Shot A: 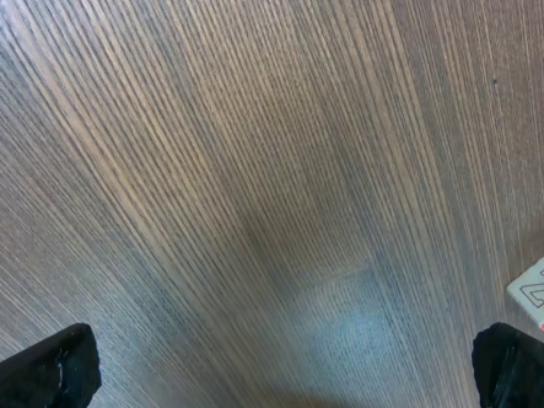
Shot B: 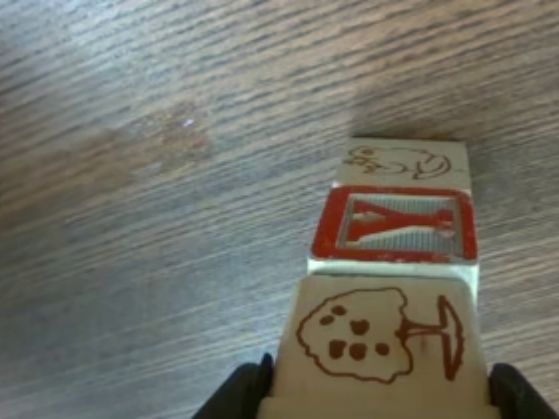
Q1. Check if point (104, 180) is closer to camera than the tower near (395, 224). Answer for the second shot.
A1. No.

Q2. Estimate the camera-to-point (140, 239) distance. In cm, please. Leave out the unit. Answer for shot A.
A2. 18.9

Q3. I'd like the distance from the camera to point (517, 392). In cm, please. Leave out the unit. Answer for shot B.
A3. 8.0

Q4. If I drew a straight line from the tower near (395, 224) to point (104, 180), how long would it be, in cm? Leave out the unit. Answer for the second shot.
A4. 9.6

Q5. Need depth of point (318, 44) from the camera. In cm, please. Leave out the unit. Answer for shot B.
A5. 15.6

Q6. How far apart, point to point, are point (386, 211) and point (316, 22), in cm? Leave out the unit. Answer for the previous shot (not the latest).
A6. 9.3

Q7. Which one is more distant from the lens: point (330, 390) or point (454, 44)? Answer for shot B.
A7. point (454, 44)

